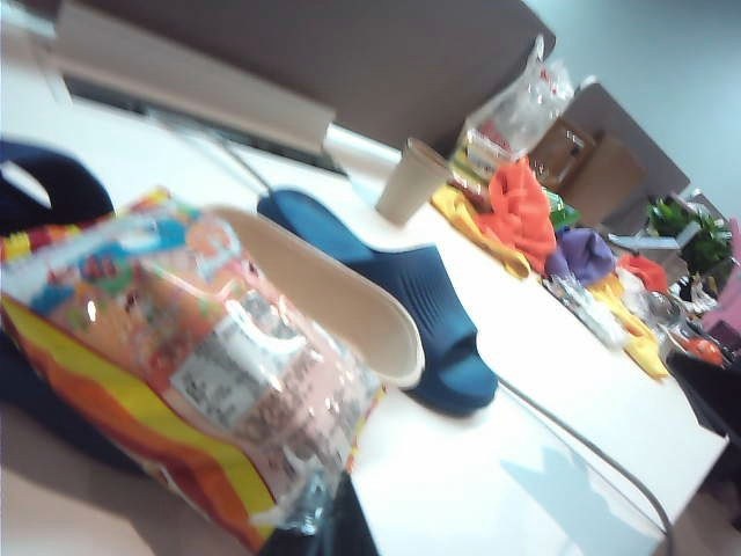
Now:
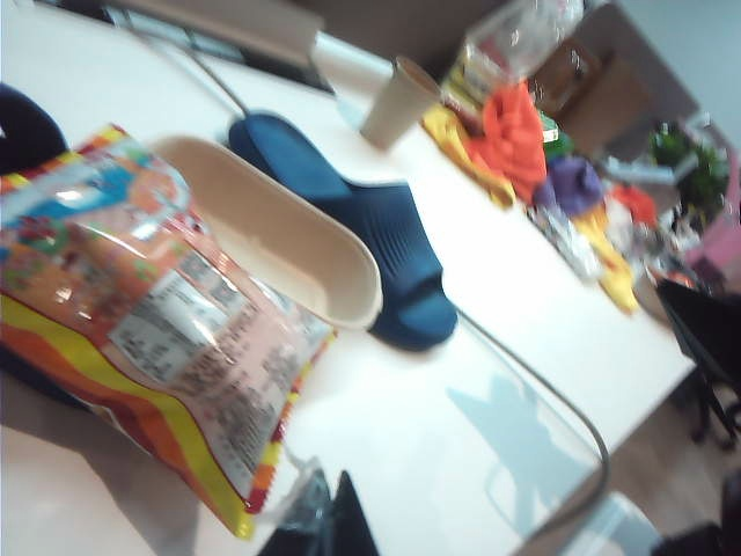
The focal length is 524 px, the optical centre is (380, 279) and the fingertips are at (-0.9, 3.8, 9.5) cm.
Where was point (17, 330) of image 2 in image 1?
[75, 376]
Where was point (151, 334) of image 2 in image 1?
[215, 375]
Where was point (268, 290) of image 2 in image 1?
[324, 333]
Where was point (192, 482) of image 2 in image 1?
[255, 543]
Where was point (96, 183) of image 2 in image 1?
[154, 230]
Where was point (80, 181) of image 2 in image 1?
[138, 228]
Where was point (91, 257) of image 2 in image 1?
[155, 296]
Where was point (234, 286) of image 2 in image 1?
[294, 327]
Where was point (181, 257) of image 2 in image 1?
[242, 297]
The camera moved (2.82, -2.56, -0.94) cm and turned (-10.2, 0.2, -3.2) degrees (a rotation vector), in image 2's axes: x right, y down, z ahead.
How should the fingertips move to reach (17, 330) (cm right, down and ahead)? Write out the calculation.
Match in image 1: (75, 376)
Lens distortion: small
With the camera's turn undone = (75, 376) rotated by (10.2, -0.2, 3.2) degrees = (75, 265)
Shift in y = 265 - 330 = -65 px
Pixels from centre = 265 - 279 = -14 px
Depth = (focal length * move down - pixels from centre * move ahead) / shift = (524 * (-2.56) - (-14) * (-0.94)) / (-65) = (-1341.44 - 13.16) / (-65) = -1354.6 / (-65) = 20.8 cm
Right of the camera = (x - centre x) * depth / focal length = (17 - 380) * 20.8 / 524 = -14.4 cm
Down from the camera = (y - centre y) * depth / focal length = (330 - 279) * 20.8 / 524 = 2.0 cm
Offset = (right, down, depth) - fingertips = (-14.4, 2.0, 20.8) - (-0.9, 3.8, 9.5) = (-13.5, -1.8, 11.3) cm
Between the fingers? no
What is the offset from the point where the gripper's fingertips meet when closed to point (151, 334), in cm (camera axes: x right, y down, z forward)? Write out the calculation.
Match in image 1: (215, 375)
Lens distortion: small
With the camera's turn undone = (215, 375) rotated by (10.2, -0.2, 3.2) degrees = (213, 272)
Shift in x = 213 - 151 = 62 px
Pixels from centre = 213 - 380 = -167 px
Depth = (focal length * move right - pixels from centre * move ahead) / shift = (524 * 2.82 - (-167) * (-0.94)) / 62 = (1477.68 - 156.98) / 62 = 1320.7 / 62 = 21.3 cm
Right of the camera = (x - centre x) * depth / focal length = (151 - 380) * 21.3 / 524 = -9.3 cm
Down from the camera = (y - centre y) * depth / focal length = (334 - 279) * 21.3 / 524 = 2.2 cm
Offset = (right, down, depth) - fingertips = (-9.3, 2.2, 21.3) - (-0.9, 3.8, 9.5) = (-8.4, -1.6, 11.8) cm
Between the fingers? no
